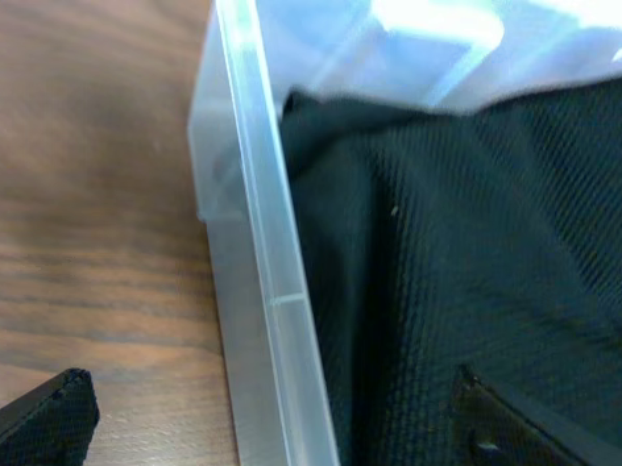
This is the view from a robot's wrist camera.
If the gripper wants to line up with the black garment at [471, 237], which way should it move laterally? Right.
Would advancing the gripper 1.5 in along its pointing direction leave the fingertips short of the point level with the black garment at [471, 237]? Yes.
